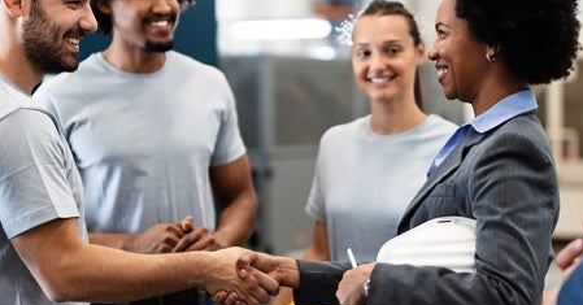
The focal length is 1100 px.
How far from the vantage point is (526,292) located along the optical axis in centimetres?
163

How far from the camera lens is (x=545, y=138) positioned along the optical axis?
1727 millimetres

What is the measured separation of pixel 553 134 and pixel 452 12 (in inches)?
291

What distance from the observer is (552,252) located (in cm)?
182

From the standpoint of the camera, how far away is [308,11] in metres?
10.8

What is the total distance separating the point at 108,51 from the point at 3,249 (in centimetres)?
93

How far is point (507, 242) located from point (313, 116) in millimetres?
4107

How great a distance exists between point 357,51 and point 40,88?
818 mm

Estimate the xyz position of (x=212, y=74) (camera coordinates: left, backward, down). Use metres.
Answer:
(0.21, -2.89, -0.21)

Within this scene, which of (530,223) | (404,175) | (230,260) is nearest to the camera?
(530,223)

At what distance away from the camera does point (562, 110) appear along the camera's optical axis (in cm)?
917

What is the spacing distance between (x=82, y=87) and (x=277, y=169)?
272 cm

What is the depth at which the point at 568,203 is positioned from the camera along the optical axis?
30.0 feet

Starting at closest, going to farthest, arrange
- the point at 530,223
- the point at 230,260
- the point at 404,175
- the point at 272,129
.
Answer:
the point at 530,223 < the point at 230,260 < the point at 404,175 < the point at 272,129

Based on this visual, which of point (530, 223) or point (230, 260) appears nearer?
point (530, 223)

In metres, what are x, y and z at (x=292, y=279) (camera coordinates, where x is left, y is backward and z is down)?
(0.00, -1.98, 0.23)

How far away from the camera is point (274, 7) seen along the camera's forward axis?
10205 millimetres

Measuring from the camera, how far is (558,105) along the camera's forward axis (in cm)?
904

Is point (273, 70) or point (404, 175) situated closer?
point (404, 175)

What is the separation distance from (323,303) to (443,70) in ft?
1.52

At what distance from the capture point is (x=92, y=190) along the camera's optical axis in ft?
8.76

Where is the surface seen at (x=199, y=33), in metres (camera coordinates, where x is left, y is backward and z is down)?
(0.32, -3.83, -0.42)

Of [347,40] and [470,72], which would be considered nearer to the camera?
[470,72]
